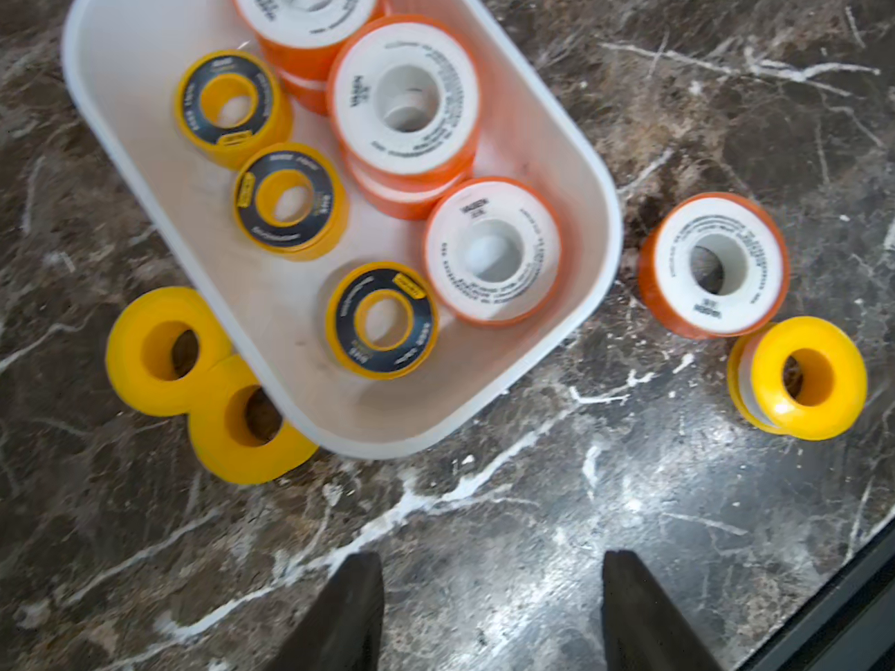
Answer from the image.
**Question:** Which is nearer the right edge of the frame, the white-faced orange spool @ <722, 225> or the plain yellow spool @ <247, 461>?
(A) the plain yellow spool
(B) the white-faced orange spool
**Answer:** (B)

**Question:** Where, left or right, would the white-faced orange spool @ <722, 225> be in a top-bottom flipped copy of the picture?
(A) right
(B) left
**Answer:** (A)

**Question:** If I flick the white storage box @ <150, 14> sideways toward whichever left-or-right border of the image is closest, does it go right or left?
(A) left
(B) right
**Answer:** (A)

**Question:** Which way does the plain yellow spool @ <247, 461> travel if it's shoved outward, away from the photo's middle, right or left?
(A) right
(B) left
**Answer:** (B)

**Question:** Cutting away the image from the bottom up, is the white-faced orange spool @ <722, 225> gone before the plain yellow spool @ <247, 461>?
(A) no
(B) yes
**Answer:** (A)

